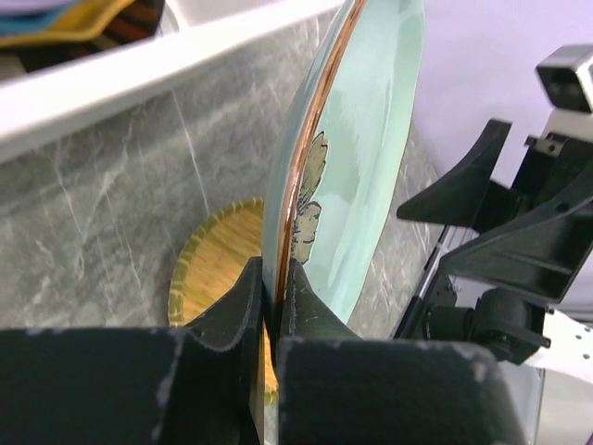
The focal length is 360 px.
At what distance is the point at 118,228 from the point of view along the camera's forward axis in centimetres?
27.1

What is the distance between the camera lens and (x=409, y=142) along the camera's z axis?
1.964 feet

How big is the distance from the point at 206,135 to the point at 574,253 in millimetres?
298

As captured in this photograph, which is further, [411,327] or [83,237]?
[411,327]

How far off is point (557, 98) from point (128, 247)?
34.7 centimetres

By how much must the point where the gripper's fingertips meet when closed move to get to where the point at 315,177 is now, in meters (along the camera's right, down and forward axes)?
(0.014, -0.037, 0.000)

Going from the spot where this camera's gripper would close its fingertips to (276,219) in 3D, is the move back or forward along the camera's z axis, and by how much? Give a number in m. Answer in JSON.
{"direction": "back", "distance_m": 0.052}

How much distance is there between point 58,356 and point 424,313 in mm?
558

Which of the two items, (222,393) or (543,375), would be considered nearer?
(222,393)

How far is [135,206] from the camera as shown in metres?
0.283

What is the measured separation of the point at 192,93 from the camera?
1.084ft

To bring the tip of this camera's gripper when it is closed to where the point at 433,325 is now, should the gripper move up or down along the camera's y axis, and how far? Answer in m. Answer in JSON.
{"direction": "down", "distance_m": 0.127}

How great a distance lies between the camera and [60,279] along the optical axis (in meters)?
0.242

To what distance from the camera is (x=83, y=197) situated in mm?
258

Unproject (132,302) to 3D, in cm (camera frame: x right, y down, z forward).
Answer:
(-12.2, 5.8, 27.1)

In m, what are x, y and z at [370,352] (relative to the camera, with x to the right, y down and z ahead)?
(0.007, 0.012, 0.033)

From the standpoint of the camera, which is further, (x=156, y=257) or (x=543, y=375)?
(x=543, y=375)

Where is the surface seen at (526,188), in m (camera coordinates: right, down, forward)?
(0.188, -0.029, 0.292)

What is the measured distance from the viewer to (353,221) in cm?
22.1

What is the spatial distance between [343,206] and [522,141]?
540 millimetres

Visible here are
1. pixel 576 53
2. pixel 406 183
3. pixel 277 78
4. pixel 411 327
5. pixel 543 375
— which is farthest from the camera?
pixel 543 375

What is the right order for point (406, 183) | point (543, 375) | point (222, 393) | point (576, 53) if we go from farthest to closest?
point (543, 375) > point (406, 183) > point (576, 53) > point (222, 393)

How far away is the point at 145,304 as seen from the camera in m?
0.277

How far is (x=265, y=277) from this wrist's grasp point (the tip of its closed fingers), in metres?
0.035

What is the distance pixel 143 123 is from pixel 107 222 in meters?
0.087

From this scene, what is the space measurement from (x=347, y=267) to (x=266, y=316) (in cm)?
14.0

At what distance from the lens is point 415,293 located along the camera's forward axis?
1.792 feet
